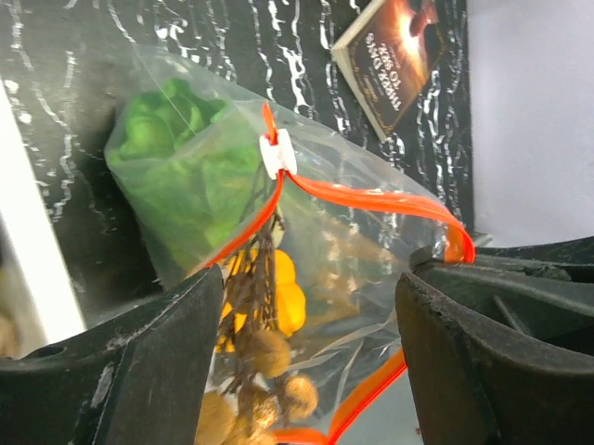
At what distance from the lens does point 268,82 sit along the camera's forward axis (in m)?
0.422

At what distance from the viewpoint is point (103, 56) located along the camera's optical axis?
1.056ft

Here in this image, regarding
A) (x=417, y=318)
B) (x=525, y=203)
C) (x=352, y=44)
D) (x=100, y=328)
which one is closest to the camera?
(x=100, y=328)

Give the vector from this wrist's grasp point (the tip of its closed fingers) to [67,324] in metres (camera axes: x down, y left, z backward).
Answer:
(0.028, 0.113, -0.044)

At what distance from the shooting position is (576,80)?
59.9 cm

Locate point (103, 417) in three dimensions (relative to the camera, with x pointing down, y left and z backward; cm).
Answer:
(3.3, 3.2, -6.7)

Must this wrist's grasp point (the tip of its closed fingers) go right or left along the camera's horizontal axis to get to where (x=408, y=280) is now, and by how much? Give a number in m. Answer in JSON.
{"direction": "right", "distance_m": 0.032}

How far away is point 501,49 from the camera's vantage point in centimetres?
67.0

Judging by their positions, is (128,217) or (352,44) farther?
(352,44)

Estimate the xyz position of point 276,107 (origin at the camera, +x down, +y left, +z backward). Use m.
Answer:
(-0.124, 0.022, -0.433)

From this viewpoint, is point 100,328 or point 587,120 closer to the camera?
point 100,328

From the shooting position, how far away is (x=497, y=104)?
2.287ft

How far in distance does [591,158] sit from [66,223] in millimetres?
716

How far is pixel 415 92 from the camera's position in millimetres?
574

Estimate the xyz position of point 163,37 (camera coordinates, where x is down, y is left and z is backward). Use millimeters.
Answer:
(-160, 115, -350)

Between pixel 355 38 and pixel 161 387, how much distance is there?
1.548 feet

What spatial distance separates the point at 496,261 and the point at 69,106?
0.314 metres

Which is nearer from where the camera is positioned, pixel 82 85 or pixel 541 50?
pixel 82 85

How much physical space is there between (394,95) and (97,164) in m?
0.387

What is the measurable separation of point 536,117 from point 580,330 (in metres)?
0.596

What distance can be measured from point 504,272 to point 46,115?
322mm

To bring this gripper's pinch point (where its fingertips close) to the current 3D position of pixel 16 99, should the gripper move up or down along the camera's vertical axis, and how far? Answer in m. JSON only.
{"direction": "up", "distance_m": 0.107}

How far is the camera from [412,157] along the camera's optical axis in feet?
1.971

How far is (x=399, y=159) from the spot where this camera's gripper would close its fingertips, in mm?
469

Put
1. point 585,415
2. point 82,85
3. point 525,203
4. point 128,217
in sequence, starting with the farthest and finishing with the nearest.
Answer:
1. point 525,203
2. point 128,217
3. point 82,85
4. point 585,415

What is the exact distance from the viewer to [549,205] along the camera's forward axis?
67.6 centimetres

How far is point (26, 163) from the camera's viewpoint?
0.177 m
